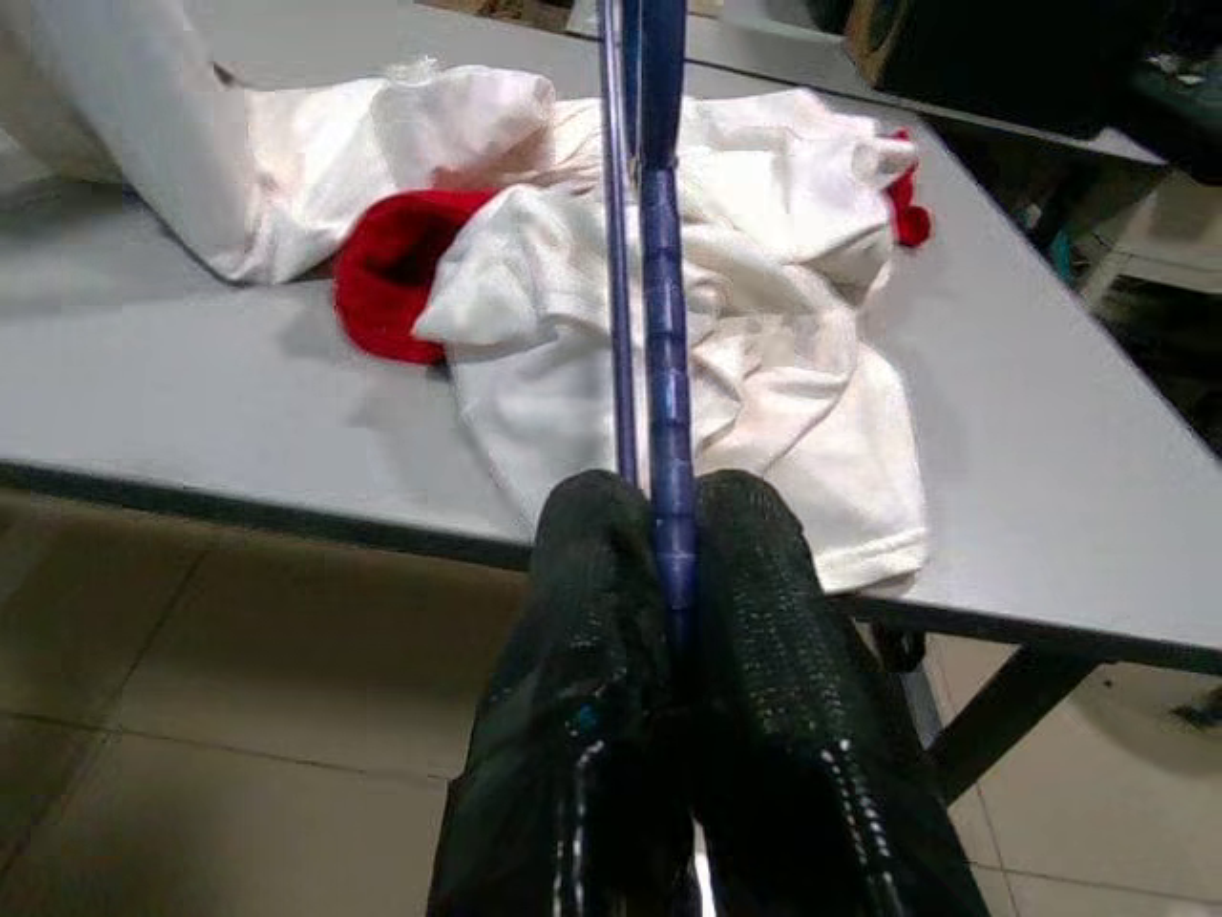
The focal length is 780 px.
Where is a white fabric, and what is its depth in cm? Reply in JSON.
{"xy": [799, 405], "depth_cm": 28.9}
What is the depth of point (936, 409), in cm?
39.6
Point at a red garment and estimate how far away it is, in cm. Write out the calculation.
Location: (388, 258)
Endpoints: (375, 354), (428, 192)
Apparent span = sqrt((428 - 375)^2 + (354 - 192)^2) = 170 px
Real span ≈ 7.1 cm
Distance = focal length * real span / apparent span = 780 * 7.1 / 170 = 32.6 cm
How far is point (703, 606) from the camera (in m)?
0.07
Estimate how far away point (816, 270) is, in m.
0.34
